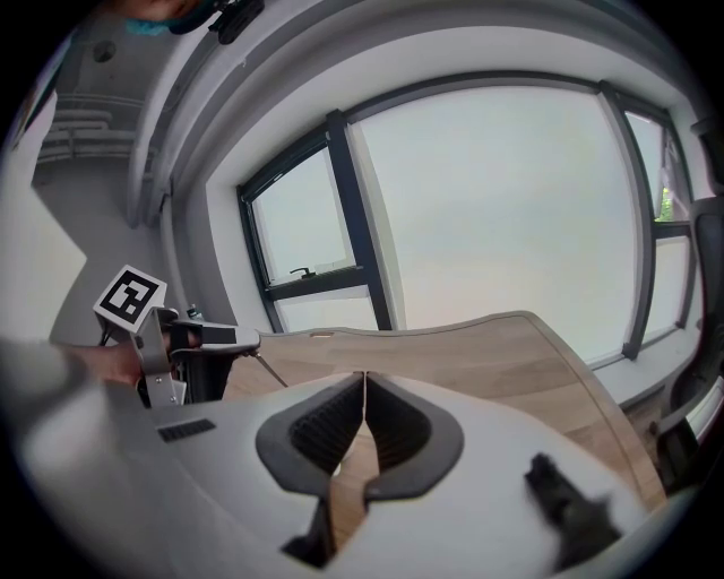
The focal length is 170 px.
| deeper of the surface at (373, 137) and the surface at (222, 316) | The surface at (222, 316). |
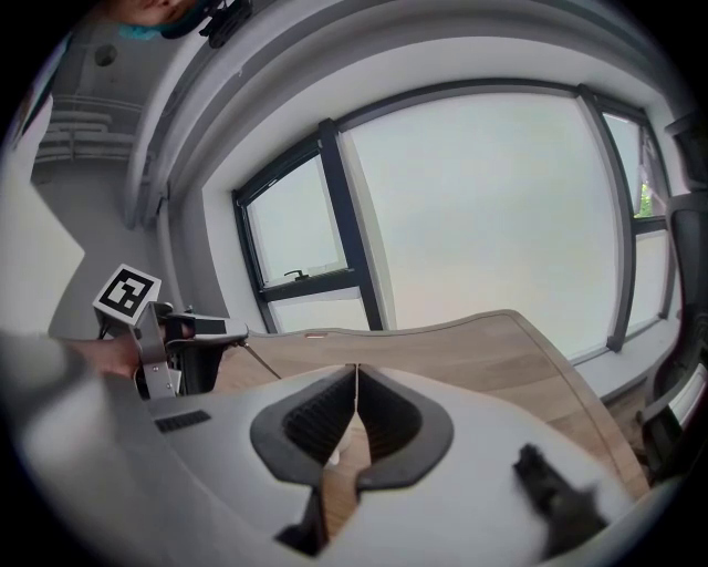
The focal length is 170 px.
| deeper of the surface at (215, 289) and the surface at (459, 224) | The surface at (215, 289). |
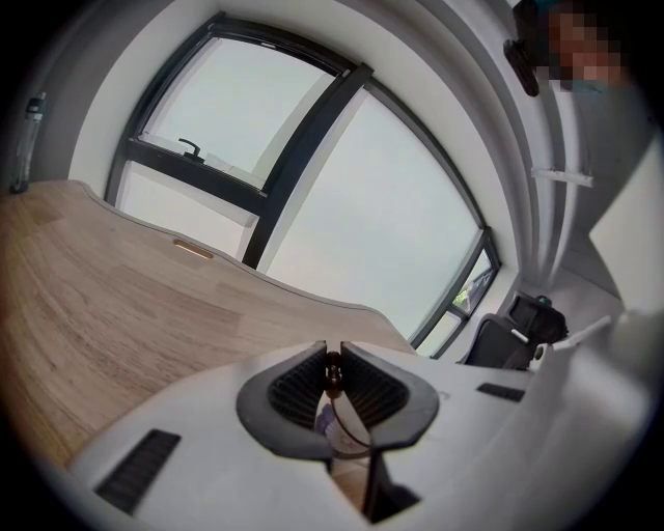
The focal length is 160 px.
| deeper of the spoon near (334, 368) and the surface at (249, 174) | The surface at (249, 174). |
